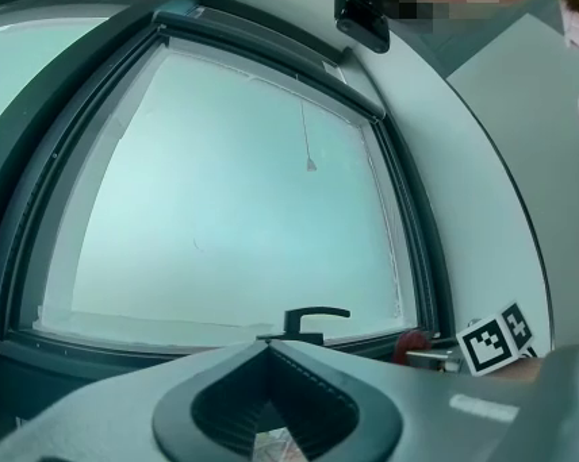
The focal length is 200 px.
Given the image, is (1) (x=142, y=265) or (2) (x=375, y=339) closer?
(1) (x=142, y=265)

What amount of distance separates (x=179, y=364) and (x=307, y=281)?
33.5 centimetres

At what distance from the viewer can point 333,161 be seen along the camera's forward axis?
0.586 m

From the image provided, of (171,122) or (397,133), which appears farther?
(397,133)

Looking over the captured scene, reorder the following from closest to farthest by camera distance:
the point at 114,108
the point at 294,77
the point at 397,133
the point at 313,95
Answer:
the point at 114,108 < the point at 294,77 < the point at 313,95 < the point at 397,133

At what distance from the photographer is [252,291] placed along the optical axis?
0.326m

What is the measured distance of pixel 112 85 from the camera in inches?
10.24

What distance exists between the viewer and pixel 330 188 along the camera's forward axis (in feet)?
1.745

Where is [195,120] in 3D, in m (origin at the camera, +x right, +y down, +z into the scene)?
(-0.198, -0.245, 0.390)

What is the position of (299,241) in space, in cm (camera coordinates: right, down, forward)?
(2.1, 2.0, 41.6)

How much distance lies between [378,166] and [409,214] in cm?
21.1

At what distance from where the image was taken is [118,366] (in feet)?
0.475

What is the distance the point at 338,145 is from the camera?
0.640 meters

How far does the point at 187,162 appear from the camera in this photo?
346 mm

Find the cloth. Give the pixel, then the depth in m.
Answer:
(414, 342), 0.301 m

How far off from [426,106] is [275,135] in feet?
1.970

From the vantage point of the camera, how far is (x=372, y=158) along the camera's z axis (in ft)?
2.337

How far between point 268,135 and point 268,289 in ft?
1.209
